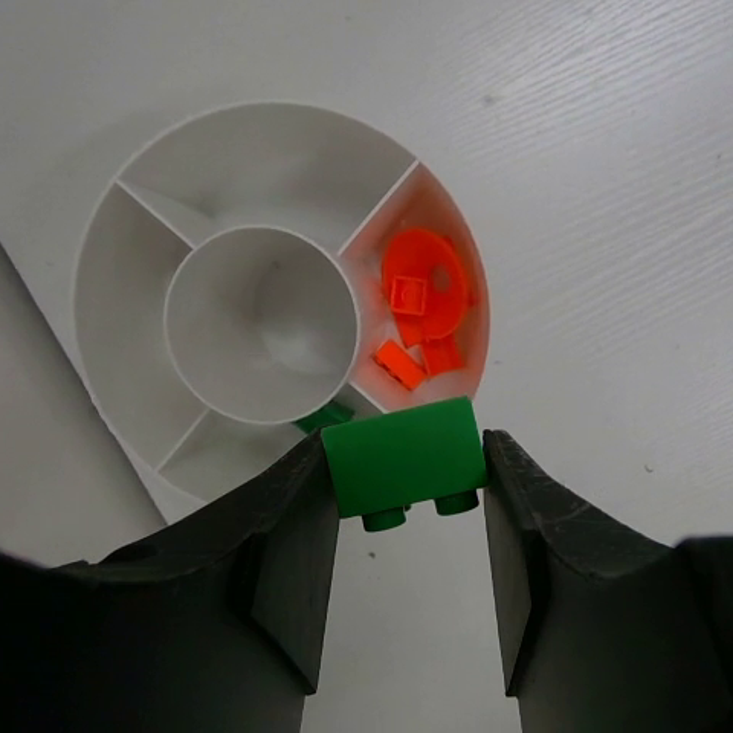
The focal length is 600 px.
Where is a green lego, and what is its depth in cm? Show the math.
Location: (419, 454)
Edges: (395, 413), (415, 501)
Size in pixels = sqrt((415 - 395)^2 + (501 - 413)^2) = 90 px
Physical size ≈ 1.9 cm
Depth = focal length * physical size / size in pixels = 600 * 1.9 / 90 = 12.7 cm
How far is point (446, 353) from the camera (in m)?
0.270
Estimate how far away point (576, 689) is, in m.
0.060
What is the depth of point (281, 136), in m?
0.213
